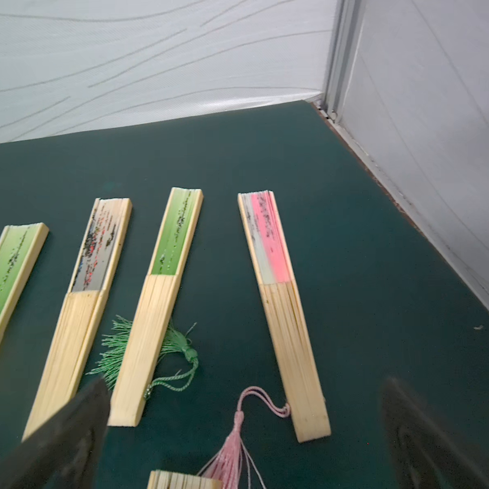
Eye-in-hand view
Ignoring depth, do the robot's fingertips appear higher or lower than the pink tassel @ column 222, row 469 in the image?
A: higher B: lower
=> A: higher
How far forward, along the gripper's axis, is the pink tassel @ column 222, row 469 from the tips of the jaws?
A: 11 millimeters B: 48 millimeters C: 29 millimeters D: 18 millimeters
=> C: 29 millimeters
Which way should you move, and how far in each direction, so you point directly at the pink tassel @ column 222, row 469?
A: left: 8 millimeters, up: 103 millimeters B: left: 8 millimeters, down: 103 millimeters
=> B: left: 8 millimeters, down: 103 millimeters
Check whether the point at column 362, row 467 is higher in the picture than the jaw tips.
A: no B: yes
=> A: no
